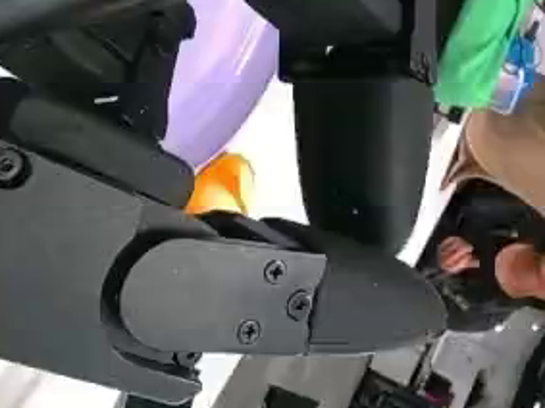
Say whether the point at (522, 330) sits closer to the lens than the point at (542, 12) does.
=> No.
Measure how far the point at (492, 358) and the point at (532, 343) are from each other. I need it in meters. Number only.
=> 0.32
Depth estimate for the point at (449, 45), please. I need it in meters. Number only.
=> 0.92
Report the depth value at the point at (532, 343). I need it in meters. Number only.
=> 5.50
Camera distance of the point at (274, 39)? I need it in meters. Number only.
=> 0.46
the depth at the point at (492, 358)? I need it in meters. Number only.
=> 5.51
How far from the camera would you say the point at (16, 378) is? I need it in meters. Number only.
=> 0.39
